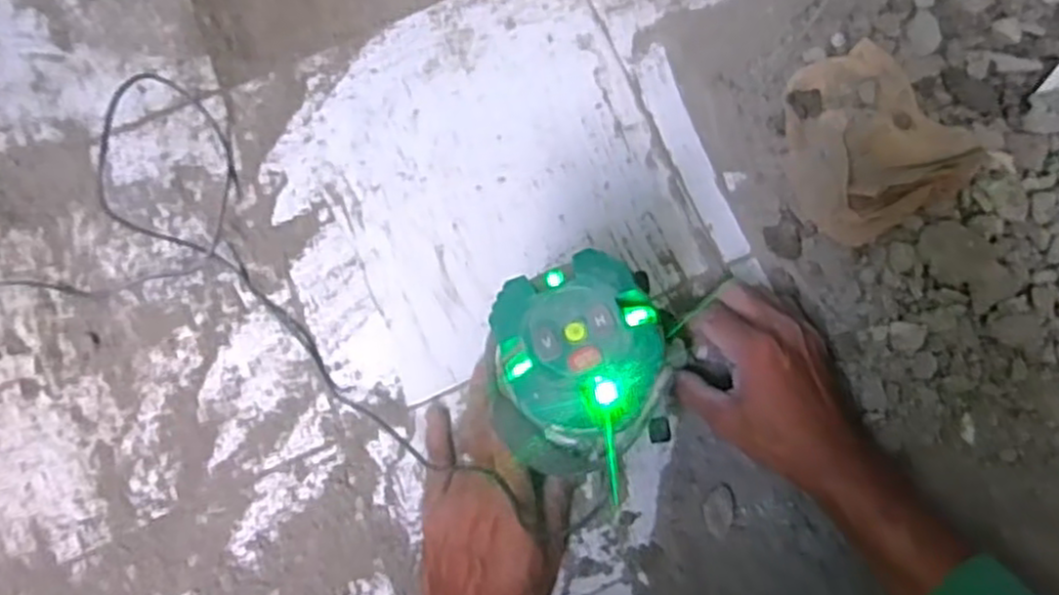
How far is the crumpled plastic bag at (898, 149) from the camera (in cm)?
52.9
